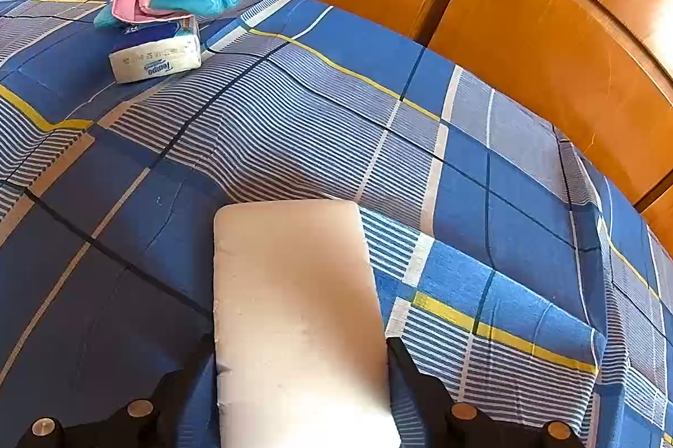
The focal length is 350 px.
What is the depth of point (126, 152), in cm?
14.6
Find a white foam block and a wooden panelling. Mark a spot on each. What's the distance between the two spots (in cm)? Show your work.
White foam block: at (301, 345), depth ≈ 10.4 cm
Wooden panelling: at (509, 28), depth ≈ 25.2 cm
Gap in the image plane ≈ 33.9 cm
Depth gap = 25.2 − 10.4 = 14.8 cm
Straight-line distance = √(gap in the image plane² + depth gap²) = √(33.9² + 14.8²) = 37.0 cm
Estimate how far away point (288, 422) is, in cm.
9.2
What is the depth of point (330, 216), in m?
0.127
